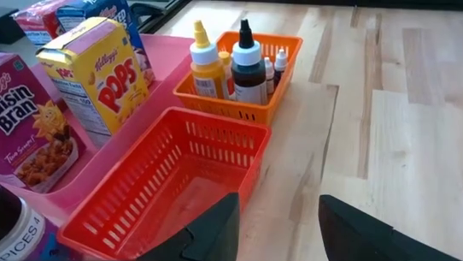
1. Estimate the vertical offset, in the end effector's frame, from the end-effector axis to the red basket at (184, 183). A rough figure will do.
7 centimeters down.
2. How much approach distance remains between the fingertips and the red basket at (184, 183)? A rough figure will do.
16 centimeters.
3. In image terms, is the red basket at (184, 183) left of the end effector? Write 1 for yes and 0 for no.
1
